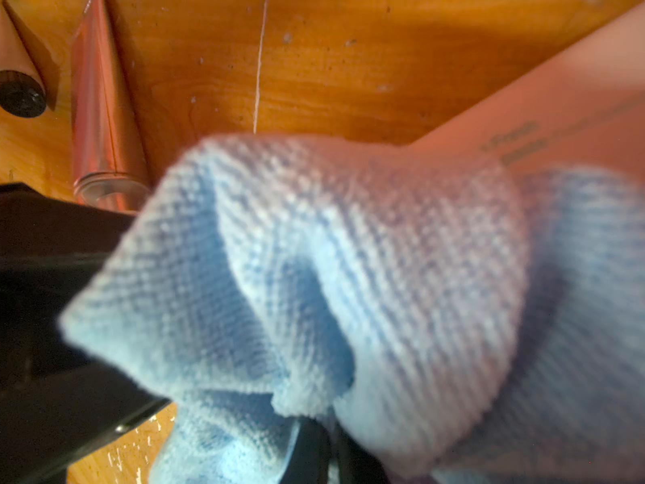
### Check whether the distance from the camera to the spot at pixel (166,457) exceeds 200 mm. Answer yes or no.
no

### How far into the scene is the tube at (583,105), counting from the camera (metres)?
0.066 m

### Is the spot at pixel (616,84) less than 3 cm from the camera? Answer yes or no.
no

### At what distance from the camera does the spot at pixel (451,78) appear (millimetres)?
82 mm

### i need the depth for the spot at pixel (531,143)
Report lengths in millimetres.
73 mm

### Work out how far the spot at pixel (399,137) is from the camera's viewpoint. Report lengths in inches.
3.6 in

